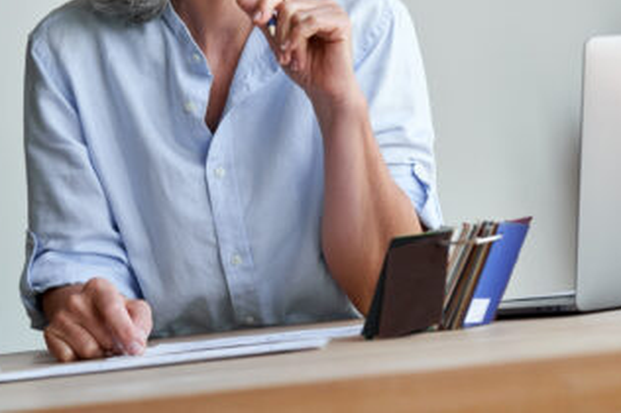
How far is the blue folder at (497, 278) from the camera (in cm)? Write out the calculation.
Edges: (517, 219), (477, 326)
Physical size ≈ 9.4 cm
Size in pixels = sqrt((517 - 477)^2 + (326 - 219)^2) = 114 px
Focal length ≈ 2300 px
Depth = focal length * physical size / size in pixels = 2300 * 9.4 / 114 = 189.6 cm
